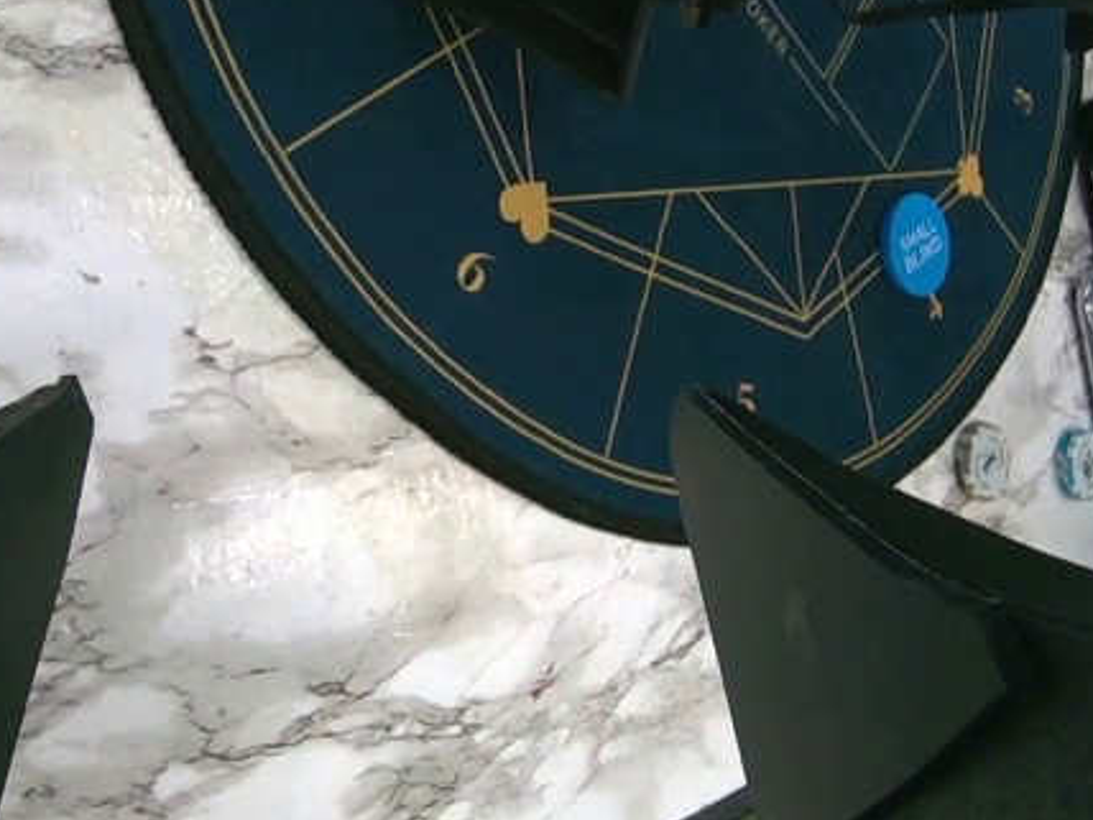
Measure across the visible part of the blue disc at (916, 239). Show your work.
Actual size: about 4.9 cm
Edge pixels: (916, 195), (916, 295)
Size in pixels = 295 - 195 = 100 px
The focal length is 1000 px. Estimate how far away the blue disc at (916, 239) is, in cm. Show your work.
Distance = focal length * actual size / size in pixels = 1000 * 4.9 / 100 = 49.0 cm
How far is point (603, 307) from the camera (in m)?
0.382
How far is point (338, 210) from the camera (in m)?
0.323
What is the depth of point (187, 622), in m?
0.296
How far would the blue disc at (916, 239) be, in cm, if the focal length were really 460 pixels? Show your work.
Distance = focal length * actual size / size in pixels = 460 * 4.9 / 100 = 22.5 cm
